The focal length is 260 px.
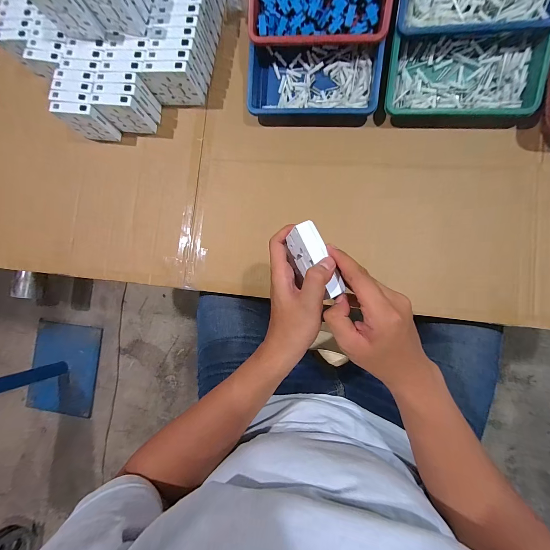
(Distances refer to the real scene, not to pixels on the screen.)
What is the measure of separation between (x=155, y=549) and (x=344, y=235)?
480mm

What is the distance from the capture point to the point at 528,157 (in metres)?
0.444

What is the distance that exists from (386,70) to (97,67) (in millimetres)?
533

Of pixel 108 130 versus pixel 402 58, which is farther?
pixel 108 130

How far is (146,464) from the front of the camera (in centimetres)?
31.4

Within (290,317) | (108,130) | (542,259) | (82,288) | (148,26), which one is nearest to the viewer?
(290,317)

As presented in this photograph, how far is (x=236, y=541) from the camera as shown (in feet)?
0.644

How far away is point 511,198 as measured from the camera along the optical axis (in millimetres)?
449

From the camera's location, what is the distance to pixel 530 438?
107.2 cm

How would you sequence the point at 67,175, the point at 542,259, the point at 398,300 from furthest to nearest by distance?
the point at 67,175
the point at 542,259
the point at 398,300

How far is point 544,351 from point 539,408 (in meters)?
0.242

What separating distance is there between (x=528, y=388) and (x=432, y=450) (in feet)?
3.956

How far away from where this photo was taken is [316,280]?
0.253m

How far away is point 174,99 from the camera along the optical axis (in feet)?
1.790

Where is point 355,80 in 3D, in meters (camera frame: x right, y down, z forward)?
(0.149, -0.357, 0.481)

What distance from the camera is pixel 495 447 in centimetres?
109.5

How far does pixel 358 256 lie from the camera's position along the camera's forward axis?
50.3 cm

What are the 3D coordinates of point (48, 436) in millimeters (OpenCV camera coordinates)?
(-1172, 835, 1359)

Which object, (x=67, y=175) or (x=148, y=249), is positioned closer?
(x=148, y=249)

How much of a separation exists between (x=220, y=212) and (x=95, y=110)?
303 mm

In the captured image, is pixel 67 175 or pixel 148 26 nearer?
pixel 148 26

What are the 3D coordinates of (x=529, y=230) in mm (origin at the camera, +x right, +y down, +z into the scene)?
(428, -75, 441)

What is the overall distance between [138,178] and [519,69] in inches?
28.67
